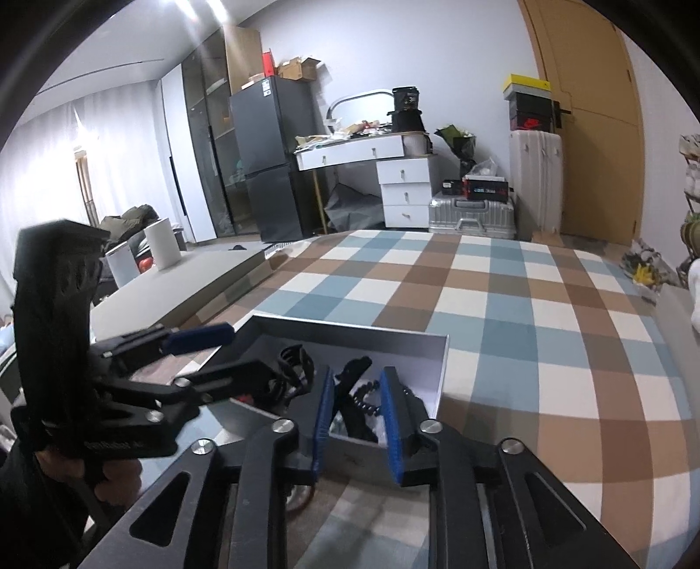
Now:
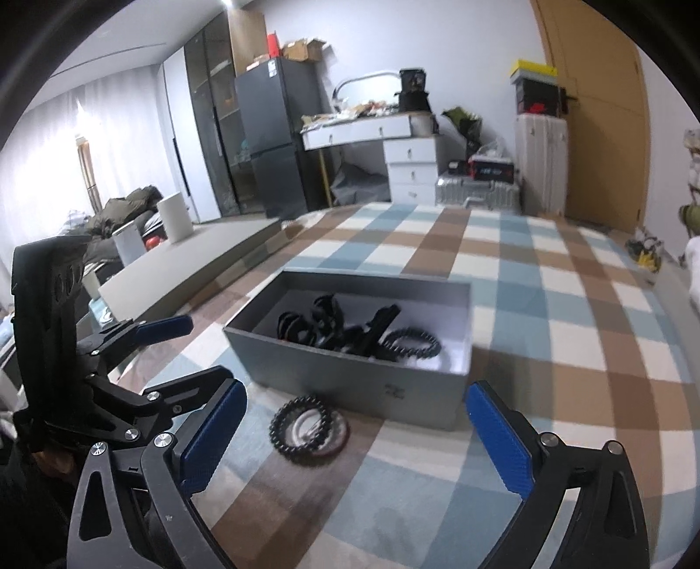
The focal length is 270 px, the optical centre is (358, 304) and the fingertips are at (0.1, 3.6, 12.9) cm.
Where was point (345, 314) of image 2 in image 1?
[316, 363]
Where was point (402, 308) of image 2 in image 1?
[374, 360]
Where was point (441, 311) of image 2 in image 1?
[416, 364]
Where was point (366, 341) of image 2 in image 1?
[335, 395]
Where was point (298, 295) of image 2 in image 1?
[269, 341]
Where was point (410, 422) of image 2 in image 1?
[375, 483]
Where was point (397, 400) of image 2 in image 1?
[358, 466]
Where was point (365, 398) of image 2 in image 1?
[328, 461]
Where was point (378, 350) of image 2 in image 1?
[346, 406]
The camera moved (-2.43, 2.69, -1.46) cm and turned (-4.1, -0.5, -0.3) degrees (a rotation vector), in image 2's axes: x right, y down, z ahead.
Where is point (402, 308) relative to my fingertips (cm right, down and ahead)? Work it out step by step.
In image 1: (374, 360)
Lens distortion: small
With the camera's turn undone = (374, 360) rotated by (4.1, 0.5, 0.3) degrees = (376, 340)
Disparity in y = 340 - 308 = 32 px
Pixels from centre = 340 - 304 = 36 px
Depth = (focal length × move down - pixels from centre × move ahead) / disparity = (270 × 2.69 - 36 × (-1.46)) / 32 = (726.3 - (-52.56)) / 32 = 778.86 / 32 = 24.3 cm
Right of the camera = (x - centre x) × depth / focal length = (402 - 358) × 24.3 / 270 = 4.0 cm
Down from the camera = (y - centre y) × depth / focal length = (308 - 304) × 24.3 / 270 = 0.4 cm
Offset = (right, down, depth) - fingertips = (4.0, 0.4, 24.3) - (0.1, 3.6, 12.9) = (3.9, -3.2, 11.4) cm
Would closing now pinch that exact spot? no
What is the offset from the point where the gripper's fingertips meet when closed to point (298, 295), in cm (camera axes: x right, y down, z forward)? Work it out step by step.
In image 1: (269, 341)
Lens distortion: too large to triangulate
Depth by eye ≈ 27.6 cm
Right of the camera = (x - centre x) × depth / focal length = (298 - 358) × 27.6 / 270 = -6.1 cm
Down from the camera = (y - centre y) × depth / focal length = (295 - 304) × 27.6 / 270 = -0.9 cm
Offset = (right, down, depth) - fingertips = (-6.1, -0.9, 27.6) - (0.1, 3.6, 12.9) = (-6.2, -4.5, 14.7) cm
Would closing now pinch that exact spot? no
